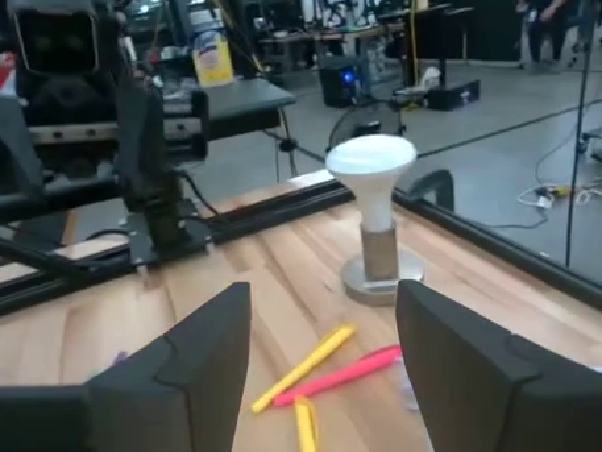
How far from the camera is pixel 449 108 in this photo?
435.1cm

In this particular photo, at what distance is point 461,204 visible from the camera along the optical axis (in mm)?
2513

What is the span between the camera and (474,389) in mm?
72

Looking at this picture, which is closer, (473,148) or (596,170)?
(596,170)

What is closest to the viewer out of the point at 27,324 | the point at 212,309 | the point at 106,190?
the point at 212,309

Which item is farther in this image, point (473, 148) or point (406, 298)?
point (473, 148)

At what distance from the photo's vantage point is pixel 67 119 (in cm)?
27.3

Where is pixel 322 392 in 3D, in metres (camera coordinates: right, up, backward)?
(0.019, -0.151, -0.388)

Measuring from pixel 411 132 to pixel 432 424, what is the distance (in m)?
4.033

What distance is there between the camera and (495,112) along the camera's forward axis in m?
4.003

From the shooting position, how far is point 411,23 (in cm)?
430.1

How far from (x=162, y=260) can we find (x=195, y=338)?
1.942 ft

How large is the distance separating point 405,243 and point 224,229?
283 mm

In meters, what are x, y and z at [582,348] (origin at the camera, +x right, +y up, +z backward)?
(0.255, -0.111, -0.392)

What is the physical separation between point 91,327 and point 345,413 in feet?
1.133

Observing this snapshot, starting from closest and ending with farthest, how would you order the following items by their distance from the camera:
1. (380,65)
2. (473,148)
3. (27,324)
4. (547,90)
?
(27,324), (473,148), (547,90), (380,65)

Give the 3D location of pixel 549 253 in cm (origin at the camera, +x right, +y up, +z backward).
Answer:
(112.4, -12.5, -195.9)

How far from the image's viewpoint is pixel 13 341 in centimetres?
52.3

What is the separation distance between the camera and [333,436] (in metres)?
0.346

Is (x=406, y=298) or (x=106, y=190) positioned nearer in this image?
(x=406, y=298)

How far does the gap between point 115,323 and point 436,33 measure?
4623 millimetres

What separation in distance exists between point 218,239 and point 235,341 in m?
0.611

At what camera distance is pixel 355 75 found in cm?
504.5
